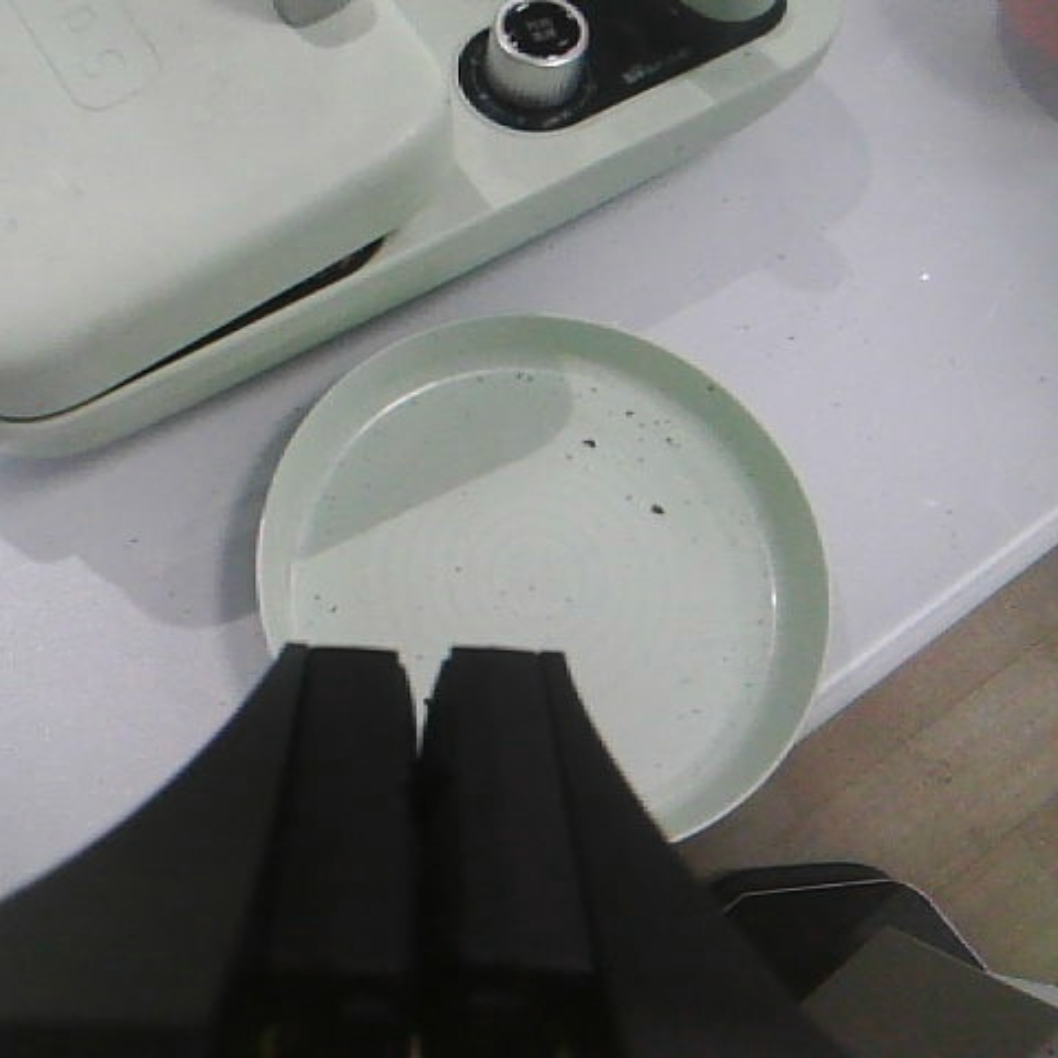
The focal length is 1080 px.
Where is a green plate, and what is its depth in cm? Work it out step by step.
Position in the image: (538, 483)
Opposite edges: (305, 420), (818, 666)
Size in the image = √((818 − 305)² + (666 − 420)²) = 569 px
Physical size ≈ 18.4 cm
Distance = focal length × physical size / size in the image = 1080 × 18.4 / 569 = 34.9 cm
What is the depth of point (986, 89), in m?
0.476
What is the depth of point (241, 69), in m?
0.307
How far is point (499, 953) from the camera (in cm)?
7.1
